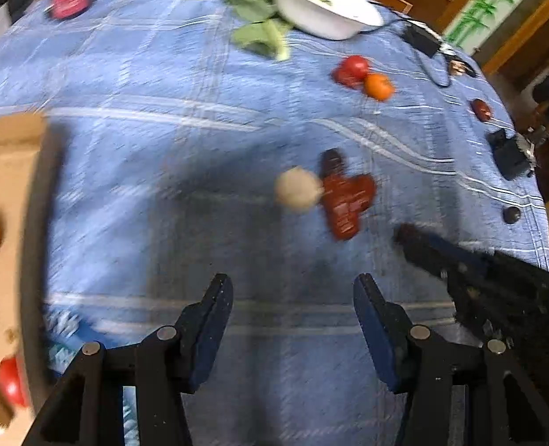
Depth comparison between the red fruit at x=482, y=109 and pixel x=333, y=116: which is farther?
The red fruit at x=482, y=109.
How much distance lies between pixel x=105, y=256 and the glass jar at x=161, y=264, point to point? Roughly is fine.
Can't see any glass jar.
